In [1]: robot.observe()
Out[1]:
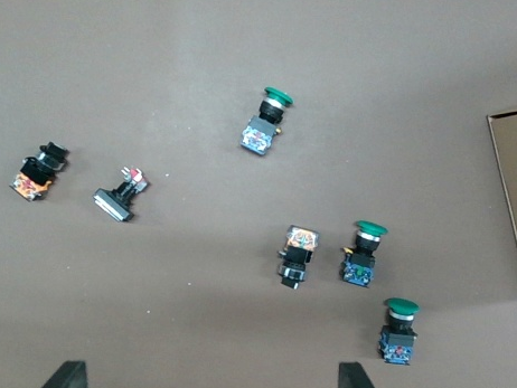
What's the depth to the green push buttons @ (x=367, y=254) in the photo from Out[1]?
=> I'd estimate 53.8 cm.
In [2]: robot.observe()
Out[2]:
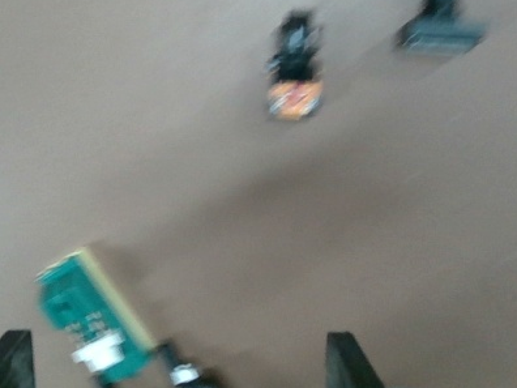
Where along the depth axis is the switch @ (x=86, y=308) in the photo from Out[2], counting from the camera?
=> I'd say 41.6 cm.
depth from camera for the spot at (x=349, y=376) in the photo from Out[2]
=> Approximately 12.8 cm.
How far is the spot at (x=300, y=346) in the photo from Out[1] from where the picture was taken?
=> Depth: 55.7 cm.
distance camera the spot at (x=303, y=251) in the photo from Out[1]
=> 53.2 cm from the camera.
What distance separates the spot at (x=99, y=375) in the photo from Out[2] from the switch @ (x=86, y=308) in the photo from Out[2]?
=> 8.8 cm
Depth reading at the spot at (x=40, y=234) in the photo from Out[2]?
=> Roughly 44.1 cm from the viewpoint.
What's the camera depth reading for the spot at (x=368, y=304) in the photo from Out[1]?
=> It's about 55.7 cm away.
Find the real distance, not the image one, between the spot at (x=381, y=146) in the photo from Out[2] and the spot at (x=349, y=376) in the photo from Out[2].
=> Close to 30.1 cm.
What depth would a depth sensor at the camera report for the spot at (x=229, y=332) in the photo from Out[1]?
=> Roughly 55.5 cm.
